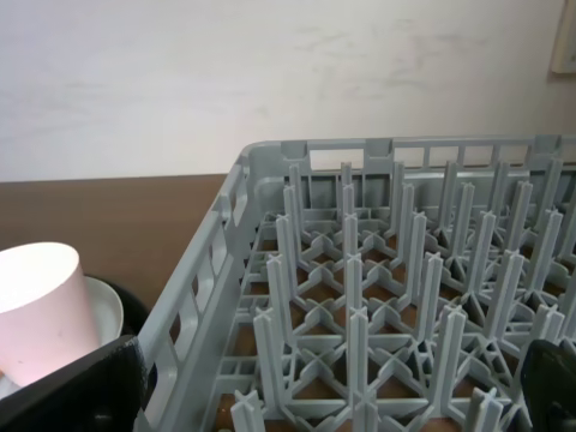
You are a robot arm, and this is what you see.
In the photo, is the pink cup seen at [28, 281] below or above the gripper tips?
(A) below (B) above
(B) above
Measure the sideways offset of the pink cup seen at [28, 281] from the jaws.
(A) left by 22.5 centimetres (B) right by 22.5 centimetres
(A) left by 22.5 centimetres
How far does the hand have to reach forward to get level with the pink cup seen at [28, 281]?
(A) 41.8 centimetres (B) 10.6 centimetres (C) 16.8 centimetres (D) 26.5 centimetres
(C) 16.8 centimetres
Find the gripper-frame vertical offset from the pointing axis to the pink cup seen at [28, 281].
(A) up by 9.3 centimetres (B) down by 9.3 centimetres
(B) down by 9.3 centimetres
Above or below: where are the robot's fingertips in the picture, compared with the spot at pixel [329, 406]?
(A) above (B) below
(A) above
